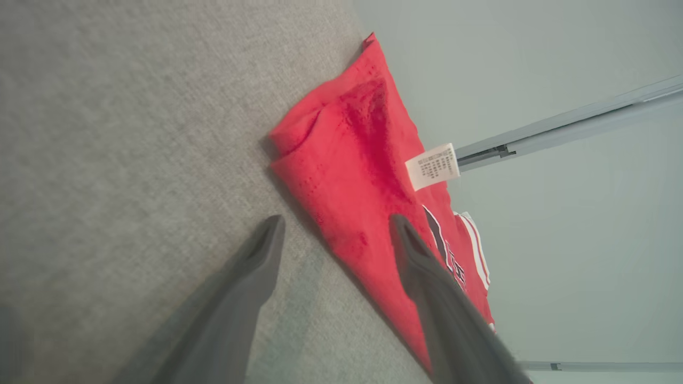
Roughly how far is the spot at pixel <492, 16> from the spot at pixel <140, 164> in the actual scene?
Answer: 24.4 inches.
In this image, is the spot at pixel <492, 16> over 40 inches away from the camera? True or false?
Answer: False.
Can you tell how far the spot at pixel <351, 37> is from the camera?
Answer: 9.3 inches.
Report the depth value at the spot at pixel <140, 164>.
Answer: 2.8 inches.
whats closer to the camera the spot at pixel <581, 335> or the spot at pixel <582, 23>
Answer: The spot at pixel <582, 23>.
